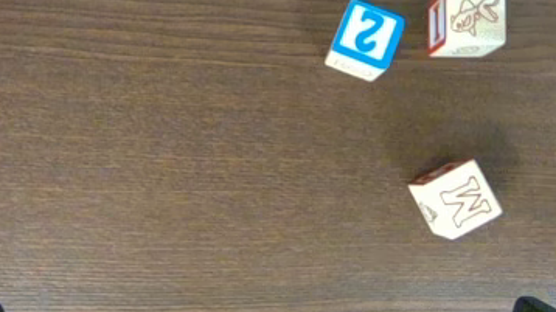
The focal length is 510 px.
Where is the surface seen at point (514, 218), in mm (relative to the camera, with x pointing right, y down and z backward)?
(131, 34, -283)

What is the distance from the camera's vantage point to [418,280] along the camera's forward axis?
0.280 metres

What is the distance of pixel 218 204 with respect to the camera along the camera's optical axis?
11.02 inches

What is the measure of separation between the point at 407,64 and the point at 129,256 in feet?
0.620

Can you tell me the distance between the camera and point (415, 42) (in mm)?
287

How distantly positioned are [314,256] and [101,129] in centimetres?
13.8

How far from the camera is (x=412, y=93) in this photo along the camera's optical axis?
11.23 inches

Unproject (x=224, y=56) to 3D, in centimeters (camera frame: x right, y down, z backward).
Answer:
(-3.0, -5.6, -28.4)

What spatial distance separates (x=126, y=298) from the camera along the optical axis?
0.276 meters

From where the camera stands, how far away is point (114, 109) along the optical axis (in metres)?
0.281

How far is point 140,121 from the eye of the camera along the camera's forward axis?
281 mm

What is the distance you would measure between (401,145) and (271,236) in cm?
8.9

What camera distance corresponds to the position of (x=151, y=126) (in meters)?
0.281

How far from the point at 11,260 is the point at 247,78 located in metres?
0.166

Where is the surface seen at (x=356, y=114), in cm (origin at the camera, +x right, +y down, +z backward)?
(4.4, -2.4, -28.4)

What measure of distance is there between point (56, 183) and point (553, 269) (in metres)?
0.280

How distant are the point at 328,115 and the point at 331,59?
32mm

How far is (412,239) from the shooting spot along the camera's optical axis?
28.1 cm
